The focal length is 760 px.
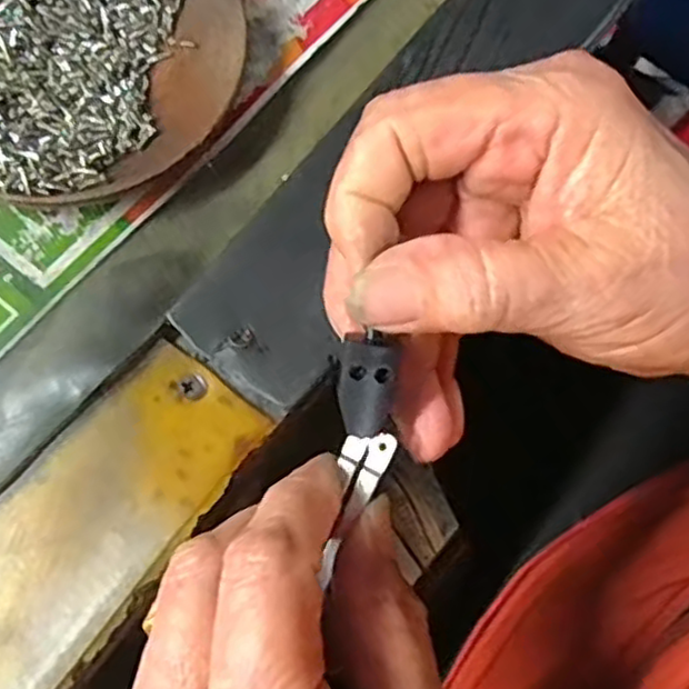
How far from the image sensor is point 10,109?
0.756ft

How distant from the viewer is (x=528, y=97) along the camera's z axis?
0.167m

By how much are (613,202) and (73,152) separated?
6.28 inches

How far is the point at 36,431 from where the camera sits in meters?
0.216

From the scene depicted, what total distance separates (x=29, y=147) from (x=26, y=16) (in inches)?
1.74

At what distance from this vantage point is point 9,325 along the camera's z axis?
0.745 ft

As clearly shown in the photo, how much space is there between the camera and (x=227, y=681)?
0.139 meters

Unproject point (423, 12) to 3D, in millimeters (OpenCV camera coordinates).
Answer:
(29, -121, 279)

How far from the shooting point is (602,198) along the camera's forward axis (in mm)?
169

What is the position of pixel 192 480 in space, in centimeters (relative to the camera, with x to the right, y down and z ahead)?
(-4.5, 4.0, 22.1)

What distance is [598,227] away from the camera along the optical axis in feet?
0.552

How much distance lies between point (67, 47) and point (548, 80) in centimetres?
15.7

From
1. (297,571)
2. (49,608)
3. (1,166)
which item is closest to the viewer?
(297,571)

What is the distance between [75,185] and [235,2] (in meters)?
0.083

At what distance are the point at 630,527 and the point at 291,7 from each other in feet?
0.820

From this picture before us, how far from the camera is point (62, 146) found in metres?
0.232

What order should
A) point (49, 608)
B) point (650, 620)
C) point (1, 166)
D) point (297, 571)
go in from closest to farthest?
1. point (297, 571)
2. point (49, 608)
3. point (1, 166)
4. point (650, 620)

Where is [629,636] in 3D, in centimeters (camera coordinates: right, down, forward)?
(9.6, 9.9, 26.2)

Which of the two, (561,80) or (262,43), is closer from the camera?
(561,80)

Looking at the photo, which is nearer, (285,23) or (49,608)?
(49,608)

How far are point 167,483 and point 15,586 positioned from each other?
0.162 ft

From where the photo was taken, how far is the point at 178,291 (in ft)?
0.775
